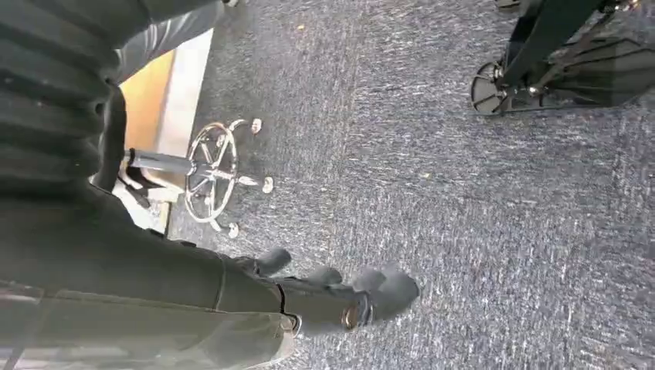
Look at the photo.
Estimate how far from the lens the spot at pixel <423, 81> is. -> 0.615 meters or so.
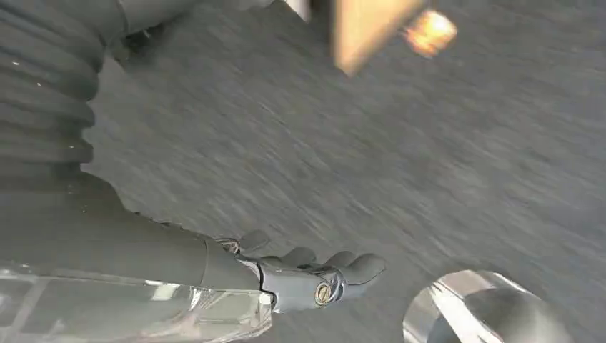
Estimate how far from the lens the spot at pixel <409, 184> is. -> 0.678 meters or so.
